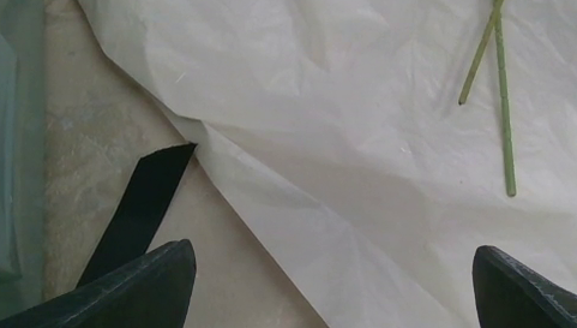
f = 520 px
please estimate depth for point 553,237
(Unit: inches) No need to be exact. approximately 13 in
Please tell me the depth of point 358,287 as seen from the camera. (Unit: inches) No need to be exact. approximately 11 in
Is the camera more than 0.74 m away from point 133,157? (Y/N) N
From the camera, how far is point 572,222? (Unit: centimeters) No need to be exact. approximately 33 cm
